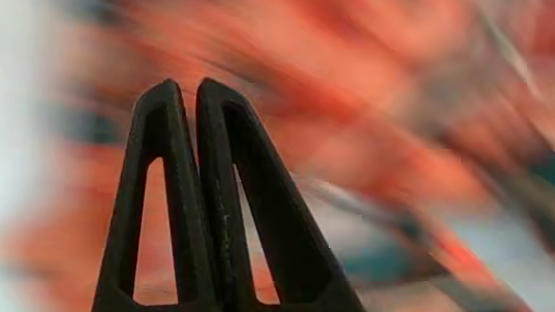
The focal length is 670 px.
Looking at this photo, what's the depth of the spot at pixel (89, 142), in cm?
34.0 cm.
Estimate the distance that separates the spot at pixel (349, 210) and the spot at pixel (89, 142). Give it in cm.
13.4 cm.
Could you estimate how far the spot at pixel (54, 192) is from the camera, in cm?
33.5 cm.
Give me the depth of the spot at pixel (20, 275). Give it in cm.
33.0 cm.
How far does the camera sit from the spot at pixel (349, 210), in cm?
32.0 cm.
